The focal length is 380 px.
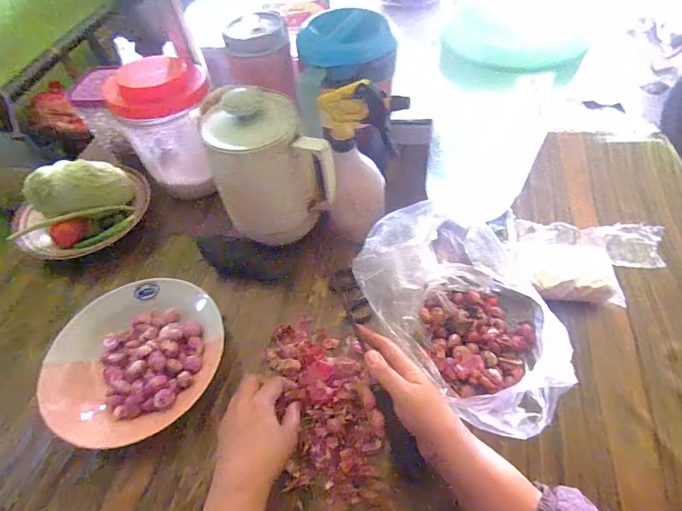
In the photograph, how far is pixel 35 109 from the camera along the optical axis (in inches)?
62.19

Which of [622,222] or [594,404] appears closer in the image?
[594,404]

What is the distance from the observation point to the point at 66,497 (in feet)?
1.26

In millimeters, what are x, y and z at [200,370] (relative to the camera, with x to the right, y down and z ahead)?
(-164, 133, 444)

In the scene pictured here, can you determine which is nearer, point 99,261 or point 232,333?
point 232,333

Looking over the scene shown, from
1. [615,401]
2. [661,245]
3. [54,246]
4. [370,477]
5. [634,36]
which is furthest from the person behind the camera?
[634,36]

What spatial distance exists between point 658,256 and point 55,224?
862 mm

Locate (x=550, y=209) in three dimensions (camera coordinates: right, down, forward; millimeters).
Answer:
(318, -69, 577)

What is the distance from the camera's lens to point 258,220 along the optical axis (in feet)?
1.71

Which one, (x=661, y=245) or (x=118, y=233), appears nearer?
(x=661, y=245)

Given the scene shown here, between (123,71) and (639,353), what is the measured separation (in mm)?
750

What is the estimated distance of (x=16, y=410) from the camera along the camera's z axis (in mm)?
455

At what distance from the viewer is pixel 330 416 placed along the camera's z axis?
41.8 cm

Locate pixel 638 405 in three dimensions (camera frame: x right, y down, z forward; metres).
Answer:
(0.330, 0.166, 0.422)

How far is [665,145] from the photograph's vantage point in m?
0.62

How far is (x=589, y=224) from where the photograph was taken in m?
0.56

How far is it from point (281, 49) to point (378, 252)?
28.1 cm

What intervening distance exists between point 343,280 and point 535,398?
0.27 meters

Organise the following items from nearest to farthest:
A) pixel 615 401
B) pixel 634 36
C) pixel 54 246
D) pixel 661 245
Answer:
1. pixel 615 401
2. pixel 661 245
3. pixel 54 246
4. pixel 634 36

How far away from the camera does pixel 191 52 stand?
597 millimetres

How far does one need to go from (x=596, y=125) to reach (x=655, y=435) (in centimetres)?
53.4

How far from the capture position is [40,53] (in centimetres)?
158.6

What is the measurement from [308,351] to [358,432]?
0.358 feet
